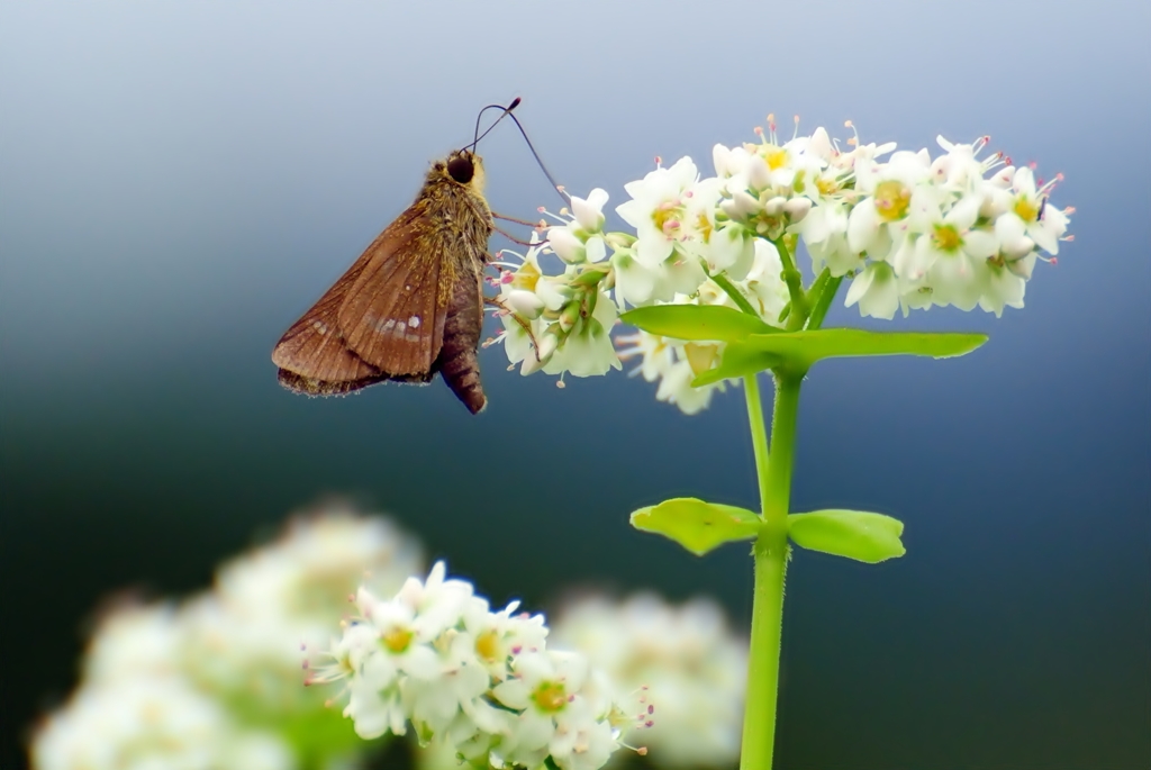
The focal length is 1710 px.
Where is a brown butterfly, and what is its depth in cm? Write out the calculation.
Location: (402, 298)
Edge pixels: (327, 395), (514, 105)
Size in the image = √((514 - 327)² + (395 - 105)²) = 345 px
Actual size ≈ 2.4 cm
Depth = focal length · actual size / size in the image = 1710 · 2.4 / 345 = 11.9 cm
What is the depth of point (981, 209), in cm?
8.6
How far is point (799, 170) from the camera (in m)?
0.087
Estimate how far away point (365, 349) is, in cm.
11.8
